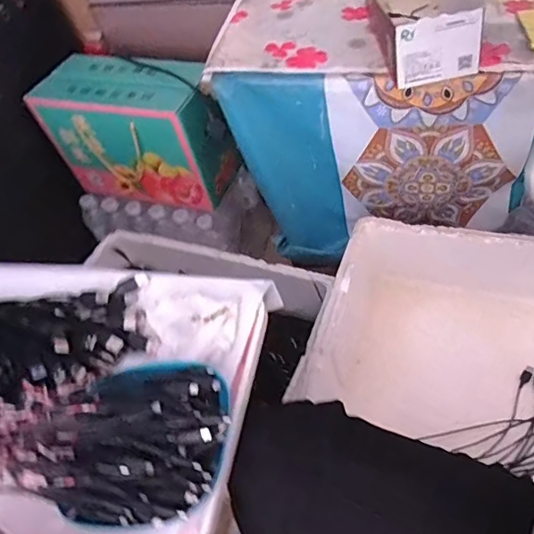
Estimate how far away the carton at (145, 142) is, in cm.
103.6
